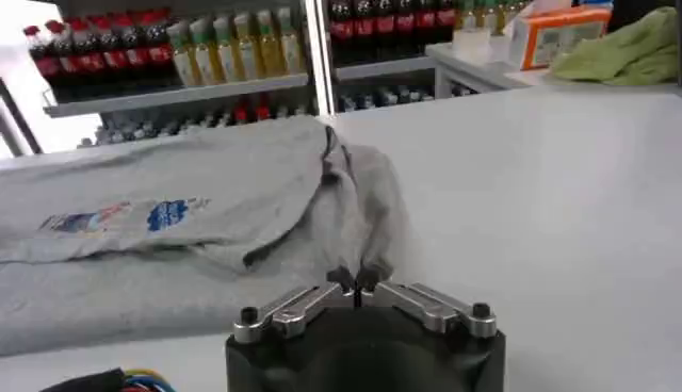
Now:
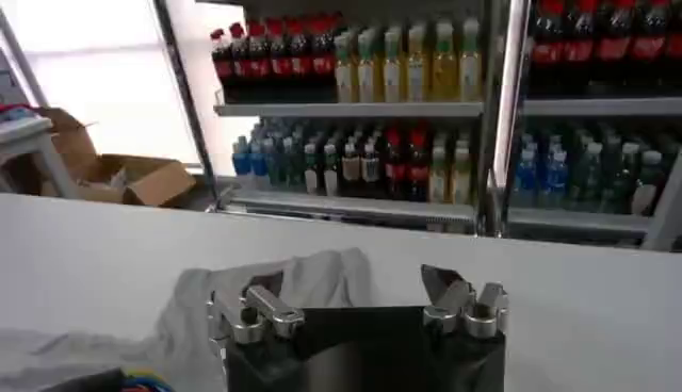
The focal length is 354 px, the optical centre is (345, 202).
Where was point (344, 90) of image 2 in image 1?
[186, 76]
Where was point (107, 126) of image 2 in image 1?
out of view
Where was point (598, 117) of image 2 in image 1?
[394, 79]
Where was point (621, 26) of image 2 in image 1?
[386, 7]
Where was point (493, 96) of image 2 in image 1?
[311, 65]
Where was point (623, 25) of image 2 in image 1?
[387, 7]
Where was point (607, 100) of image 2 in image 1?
[390, 61]
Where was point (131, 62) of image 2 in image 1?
out of view
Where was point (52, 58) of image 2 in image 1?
out of view
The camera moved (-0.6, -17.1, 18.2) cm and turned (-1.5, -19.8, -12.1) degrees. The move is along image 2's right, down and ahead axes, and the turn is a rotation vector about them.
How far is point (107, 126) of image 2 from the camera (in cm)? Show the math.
In image 1: out of view, so can't triangulate
Estimated depth ≈ 236.9 cm
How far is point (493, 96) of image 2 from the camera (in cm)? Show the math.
In image 1: (311, 65)
Lens distortion: small
With the camera's turn undone = (311, 65) rotated by (1.5, 19.8, 12.1) degrees = (467, 57)
Parallax in y = 57 - 96 = -39 px
Pixels from centre = 57 - 202 = -145 px
Depth = (focal length · move down - pixels from centre · move ahead) / parallax = (354 · (-17.1) - (-145) · 18.2) / (-39) = (-6053.4 - (-2639)) / (-39) = -3414.4 / (-39) = 87.5 cm
